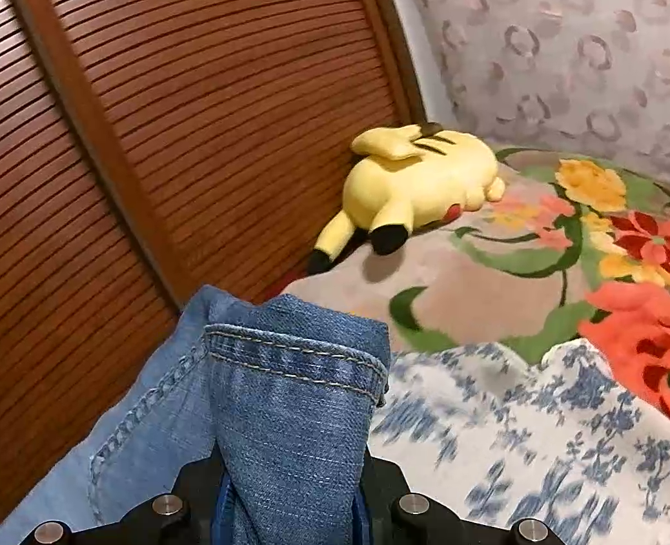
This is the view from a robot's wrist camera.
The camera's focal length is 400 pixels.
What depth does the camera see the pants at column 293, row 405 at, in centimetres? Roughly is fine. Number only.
9

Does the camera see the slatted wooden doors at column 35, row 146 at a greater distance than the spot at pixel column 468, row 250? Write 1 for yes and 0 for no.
0

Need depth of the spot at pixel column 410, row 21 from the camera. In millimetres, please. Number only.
1535

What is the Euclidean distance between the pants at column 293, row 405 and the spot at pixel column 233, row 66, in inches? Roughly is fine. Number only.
26

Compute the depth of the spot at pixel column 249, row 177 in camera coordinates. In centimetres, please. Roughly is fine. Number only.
67

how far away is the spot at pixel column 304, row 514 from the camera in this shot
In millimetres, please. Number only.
84

